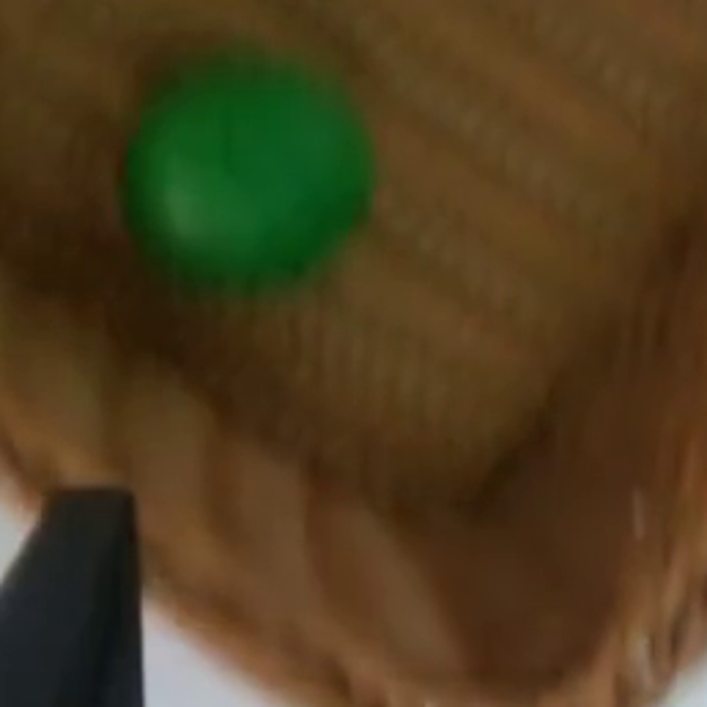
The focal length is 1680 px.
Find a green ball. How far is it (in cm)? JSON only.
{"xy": [247, 168], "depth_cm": 27.3}
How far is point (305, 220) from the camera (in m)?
0.28
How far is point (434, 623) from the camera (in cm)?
26.4
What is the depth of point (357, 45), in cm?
31.4
